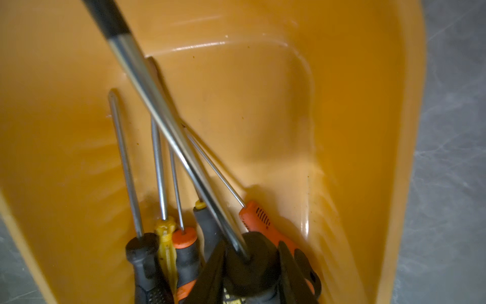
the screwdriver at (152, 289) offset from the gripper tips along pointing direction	0.6cm.
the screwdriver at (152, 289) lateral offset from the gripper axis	Left 6.8cm.
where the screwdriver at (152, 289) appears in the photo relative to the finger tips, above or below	Below.
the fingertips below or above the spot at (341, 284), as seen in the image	Above.
